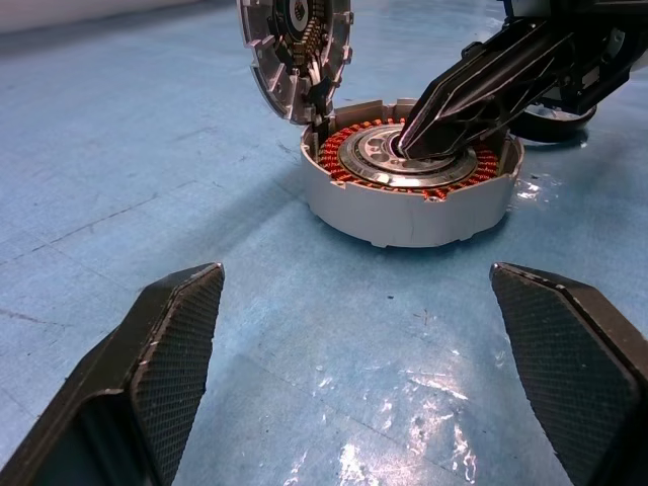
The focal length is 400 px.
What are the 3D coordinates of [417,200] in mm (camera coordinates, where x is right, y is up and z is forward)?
(31, 15, 135)

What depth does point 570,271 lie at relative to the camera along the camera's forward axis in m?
0.150

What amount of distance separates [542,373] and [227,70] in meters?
0.335

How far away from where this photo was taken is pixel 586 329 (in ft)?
0.224

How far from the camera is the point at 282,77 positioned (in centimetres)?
15.3

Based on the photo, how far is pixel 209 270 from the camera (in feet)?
0.313

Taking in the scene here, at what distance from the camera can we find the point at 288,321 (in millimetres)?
134

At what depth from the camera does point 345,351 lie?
0.125m

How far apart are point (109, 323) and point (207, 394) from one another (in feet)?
0.153

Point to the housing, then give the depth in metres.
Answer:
(405, 217), 0.140 metres

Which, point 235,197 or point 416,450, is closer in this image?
point 416,450

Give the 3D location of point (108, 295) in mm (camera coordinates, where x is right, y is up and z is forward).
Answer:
(-79, -18, 144)

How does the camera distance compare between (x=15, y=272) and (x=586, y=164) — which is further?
(x=586, y=164)

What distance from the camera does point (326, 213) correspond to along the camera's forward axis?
15.8 cm

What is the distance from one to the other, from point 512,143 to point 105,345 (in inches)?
6.36

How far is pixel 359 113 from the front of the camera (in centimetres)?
20.0

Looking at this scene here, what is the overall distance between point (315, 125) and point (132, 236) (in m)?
0.094

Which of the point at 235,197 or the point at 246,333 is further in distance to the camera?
the point at 235,197
